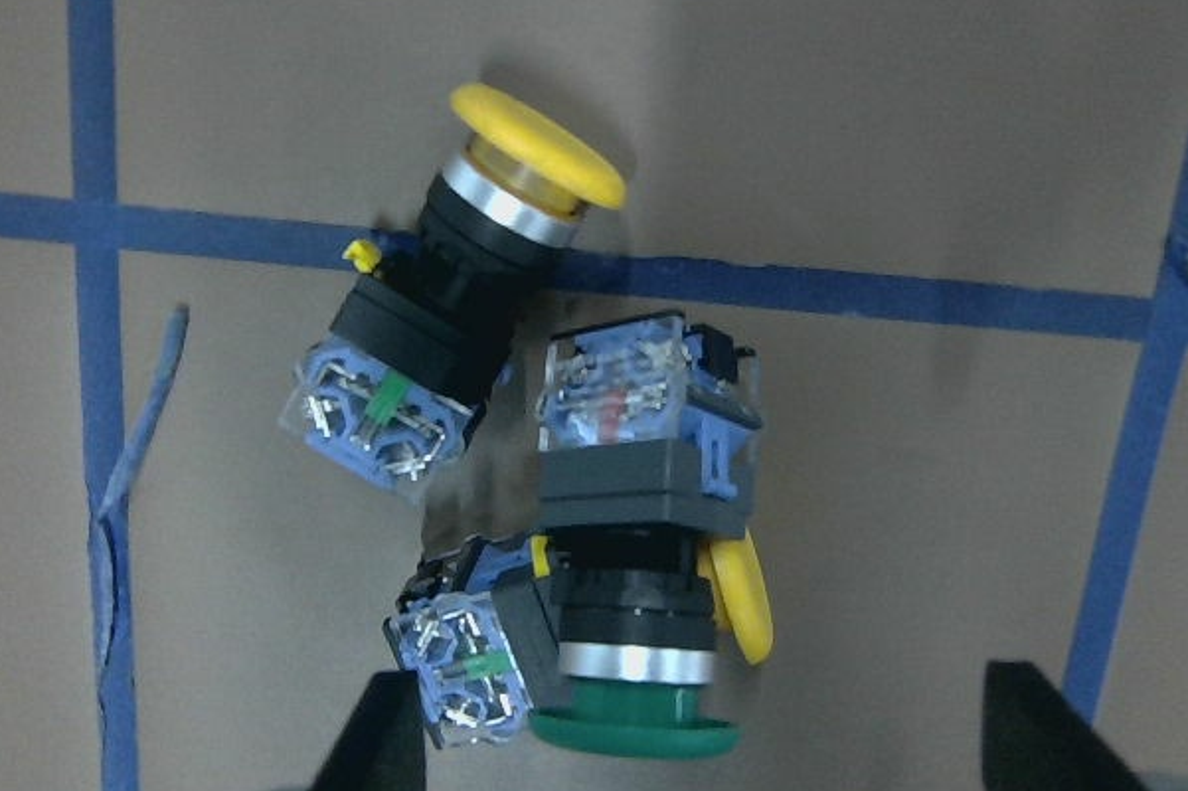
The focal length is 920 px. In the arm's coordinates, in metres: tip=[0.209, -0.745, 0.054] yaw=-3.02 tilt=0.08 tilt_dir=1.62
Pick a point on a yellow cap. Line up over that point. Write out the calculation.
Yellow cap: at (514, 127)
Going straight down, the gripper lands at: (693, 670)
Gap right in the image ≈ -0.031 m
Gap up in the image ≈ 0.096 m
Image right, in the arm's axes = (cos(yaw), sin(yaw)) = (cos(-3.02), sin(-3.02)) = (-0.993, -0.121)
Image up, in the arm's axes = (-sin(yaw), cos(yaw)) = (0.121, -0.993)
Move = gap right × image right + gap up × image up = -0.031 × (-0.993, -0.121) + 0.096 × (0.121, -0.993) = (0.042, -0.092) m
Goal = tip + move = (0.209, -0.745) + (0.042, -0.092) = (0.251, -0.837) m
Distance to move = √(0.042² + (-0.092)²) = 0.101 m
Lined up before the move (within 0.02 m)? 0.101 ≥ 0.02, so no
